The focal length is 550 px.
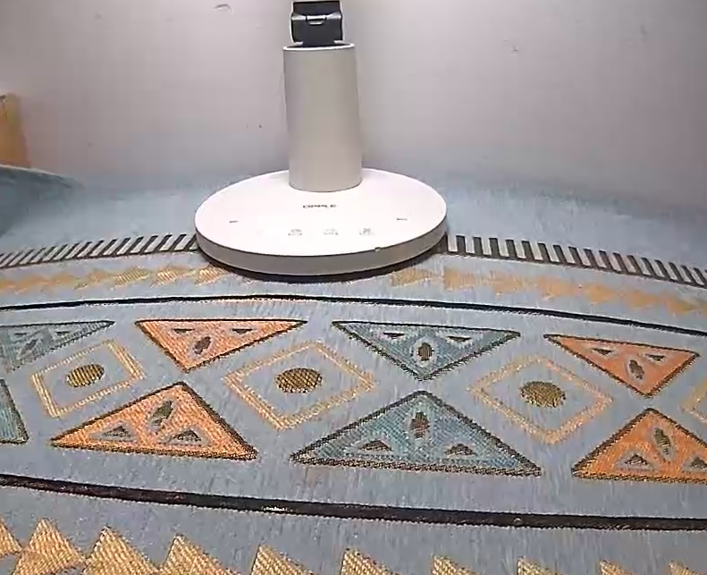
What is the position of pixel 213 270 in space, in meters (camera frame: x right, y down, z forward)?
(-0.079, -0.012, 0.309)

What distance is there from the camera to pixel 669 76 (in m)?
0.365

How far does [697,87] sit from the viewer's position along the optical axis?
36.3cm

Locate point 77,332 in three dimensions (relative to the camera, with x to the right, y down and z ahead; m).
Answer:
(-0.142, 0.016, 0.262)

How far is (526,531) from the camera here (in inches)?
6.07

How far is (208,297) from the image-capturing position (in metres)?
0.282

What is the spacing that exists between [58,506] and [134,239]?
0.762 feet

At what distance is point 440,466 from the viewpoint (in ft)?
0.589

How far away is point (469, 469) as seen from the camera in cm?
17.8

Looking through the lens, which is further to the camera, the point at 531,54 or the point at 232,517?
the point at 531,54

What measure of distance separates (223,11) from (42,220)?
22.1 centimetres

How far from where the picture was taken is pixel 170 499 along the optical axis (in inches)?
6.55

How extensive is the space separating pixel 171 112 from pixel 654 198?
39.5 cm

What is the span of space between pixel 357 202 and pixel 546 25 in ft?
0.677

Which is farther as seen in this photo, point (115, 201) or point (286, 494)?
point (115, 201)

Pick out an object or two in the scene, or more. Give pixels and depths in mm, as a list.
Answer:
- white desk lamp (322,211): 338 mm

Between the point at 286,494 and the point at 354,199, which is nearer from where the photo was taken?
the point at 286,494

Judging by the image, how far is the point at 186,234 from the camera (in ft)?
1.177
